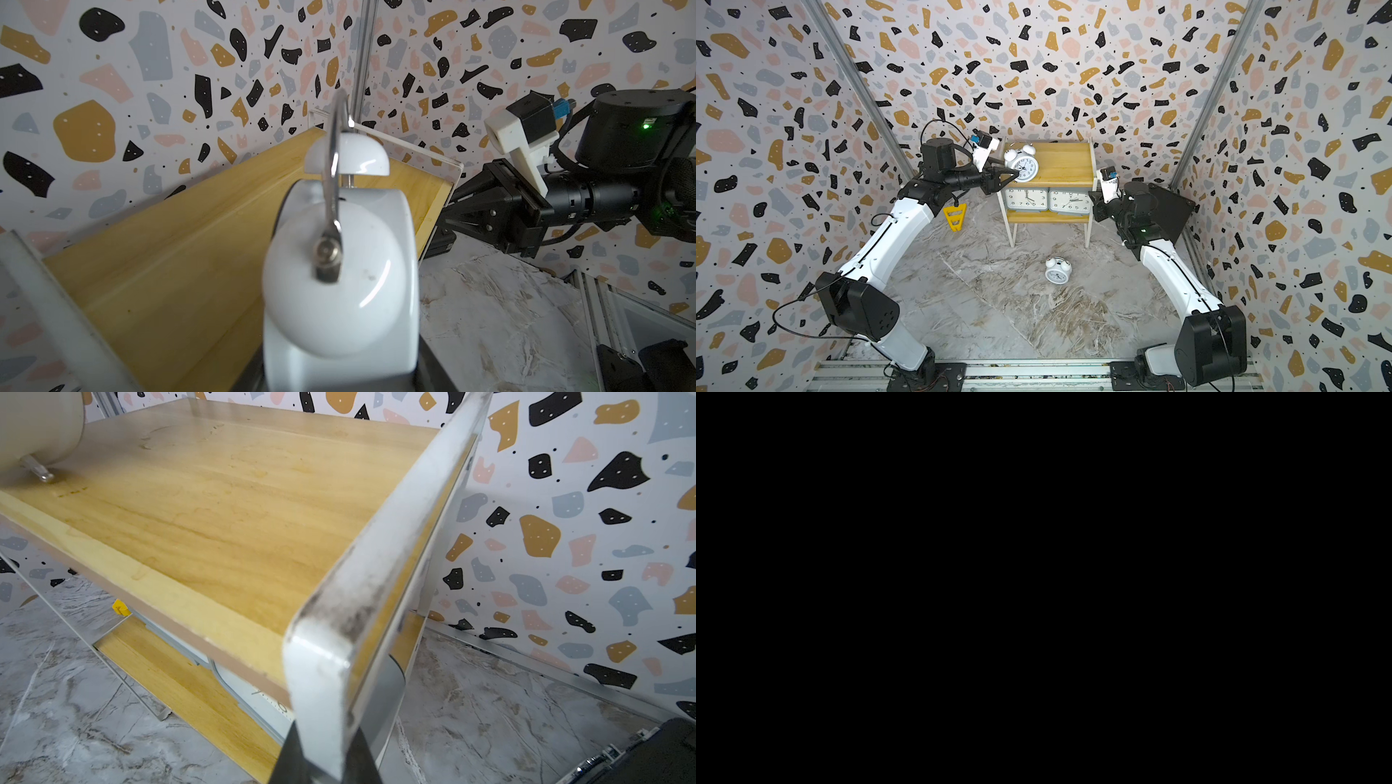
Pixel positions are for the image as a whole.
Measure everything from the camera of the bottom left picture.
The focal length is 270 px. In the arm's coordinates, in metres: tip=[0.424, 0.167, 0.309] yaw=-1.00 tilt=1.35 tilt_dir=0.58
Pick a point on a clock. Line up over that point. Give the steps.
Clock: at (17, 406)
Where the gripper would land: (327, 732)
Gap right in the picture ~ -0.141 m
Gap up in the picture ~ 0.099 m
Picture right, in the arm's axes = (cos(yaw), sin(yaw)) = (cos(-1.00), sin(-1.00)) = (0.540, -0.841)
Picture up, in the arm's axes = (-sin(yaw), cos(yaw)) = (0.841, 0.540)
Move = gap right * picture right + gap up * picture up = -0.141 * (0.540, -0.841) + 0.099 * (0.841, 0.540) = (0.007, 0.172) m
Goal = tip + move = (0.424, 0.167) + (0.007, 0.172) = (0.431, 0.339) m
Distance to move = sqrt(0.007**2 + 0.172**2) = 0.172 m
Lined up already (within 0.02 m)? 0.172 >= 0.02, so no
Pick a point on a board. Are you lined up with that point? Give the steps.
Board: at (217, 503)
Where the gripper would land: (327, 732)
Gap right in the picture ~ -0.050 m
Gap up in the picture ~ 0.075 m
Picture right, in the arm's axes = (cos(yaw), sin(yaw)) = (cos(-1.00), sin(-1.00)) = (0.540, -0.841)
Picture up, in the arm's axes = (-sin(yaw), cos(yaw)) = (0.841, 0.540)
Move = gap right * picture right + gap up * picture up = -0.050 * (0.540, -0.841) + 0.075 * (0.841, 0.540) = (0.036, 0.083) m
Goal = tip + move = (0.424, 0.167) + (0.036, 0.083) = (0.460, 0.250) m
Distance to move = sqrt(0.036**2 + 0.083**2) = 0.090 m
Lined up (within 0.02 m)? 0.090 >= 0.02, so no
